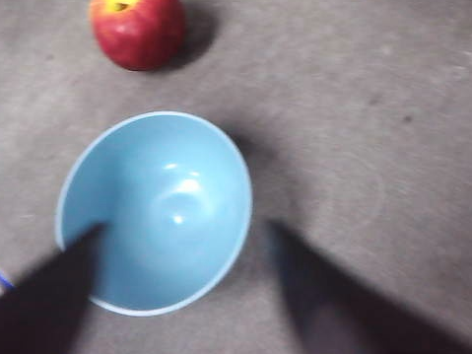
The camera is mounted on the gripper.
Q: Swinging the camera to the left, is the apple located at [136, 10] lost from view earlier or later than the middle of the current shot?
A: Later
Q: Suppose the robot wants the apple located at [136, 10] dead centre in its view. Should it rotate the camera left or right?
A: Left
